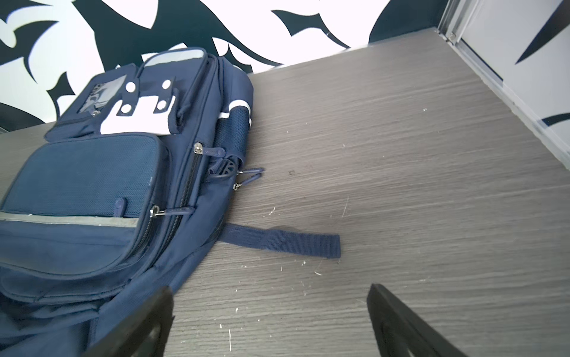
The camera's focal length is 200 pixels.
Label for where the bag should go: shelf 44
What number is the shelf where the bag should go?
Shelf 44
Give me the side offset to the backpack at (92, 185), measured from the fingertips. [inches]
9 in to the left.
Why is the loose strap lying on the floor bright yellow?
The strap on the floor isn't yellow; it is dark blue.
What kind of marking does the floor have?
Streaky wood grain
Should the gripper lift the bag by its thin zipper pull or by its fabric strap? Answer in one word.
Strap
